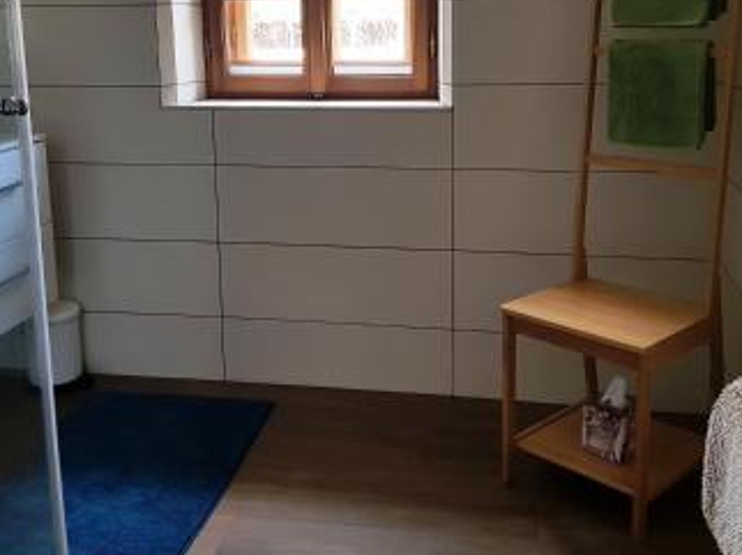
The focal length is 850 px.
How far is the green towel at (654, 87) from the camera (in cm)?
216.6
